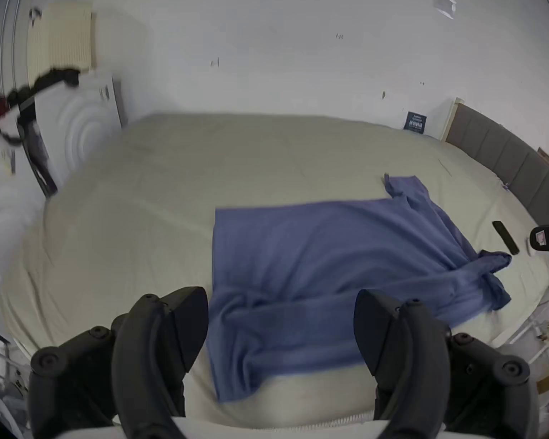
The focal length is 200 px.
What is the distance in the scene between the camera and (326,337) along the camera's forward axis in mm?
239

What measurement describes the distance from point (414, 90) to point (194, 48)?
131.3 cm

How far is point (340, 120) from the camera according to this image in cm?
95.8

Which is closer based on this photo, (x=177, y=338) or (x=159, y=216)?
(x=177, y=338)

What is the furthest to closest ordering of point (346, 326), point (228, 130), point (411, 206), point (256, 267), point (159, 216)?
1. point (228, 130)
2. point (411, 206)
3. point (159, 216)
4. point (256, 267)
5. point (346, 326)

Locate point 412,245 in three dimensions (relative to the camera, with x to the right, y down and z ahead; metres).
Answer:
(0.285, 0.058, 0.356)

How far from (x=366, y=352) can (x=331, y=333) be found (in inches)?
7.28

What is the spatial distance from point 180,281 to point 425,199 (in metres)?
0.601

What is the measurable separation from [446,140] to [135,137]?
72.22 inches

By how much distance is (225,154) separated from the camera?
0.581 meters

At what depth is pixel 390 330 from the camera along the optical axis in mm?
67

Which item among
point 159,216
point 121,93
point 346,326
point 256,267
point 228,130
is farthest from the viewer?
point 121,93

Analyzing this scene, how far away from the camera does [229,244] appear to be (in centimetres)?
34.8

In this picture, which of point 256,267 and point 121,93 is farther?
point 121,93

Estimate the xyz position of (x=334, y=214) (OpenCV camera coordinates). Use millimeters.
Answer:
(125, -10, 412)

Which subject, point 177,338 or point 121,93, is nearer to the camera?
point 177,338

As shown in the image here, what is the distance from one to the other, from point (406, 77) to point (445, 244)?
43.59 inches

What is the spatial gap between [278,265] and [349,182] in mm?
320

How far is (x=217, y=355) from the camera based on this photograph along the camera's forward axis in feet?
0.717

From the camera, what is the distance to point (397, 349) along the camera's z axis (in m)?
0.058

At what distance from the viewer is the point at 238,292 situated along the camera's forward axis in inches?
11.25

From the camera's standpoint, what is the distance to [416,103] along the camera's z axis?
94.4 centimetres

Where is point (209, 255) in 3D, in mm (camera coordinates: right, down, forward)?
(-111, 62, 333)
